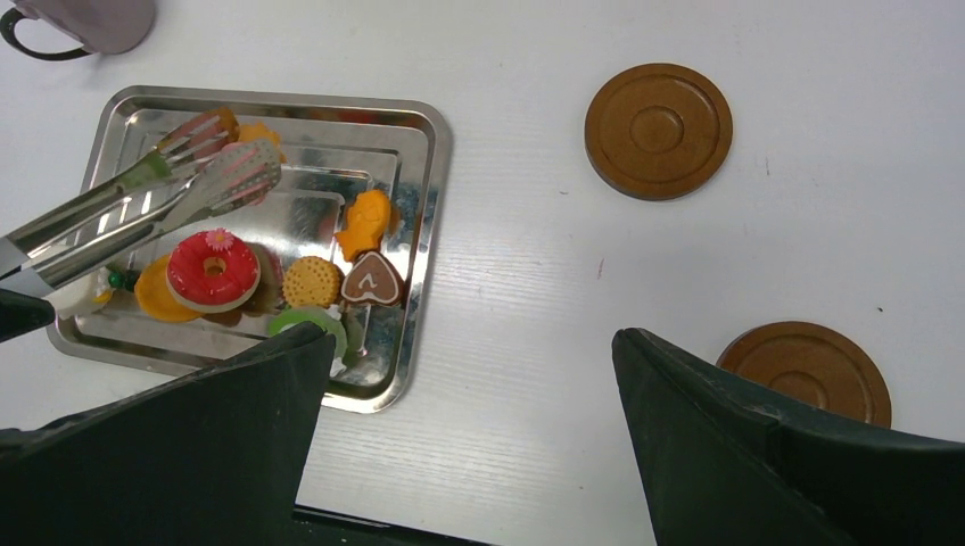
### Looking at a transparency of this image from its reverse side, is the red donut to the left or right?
right

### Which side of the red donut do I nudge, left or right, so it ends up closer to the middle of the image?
left

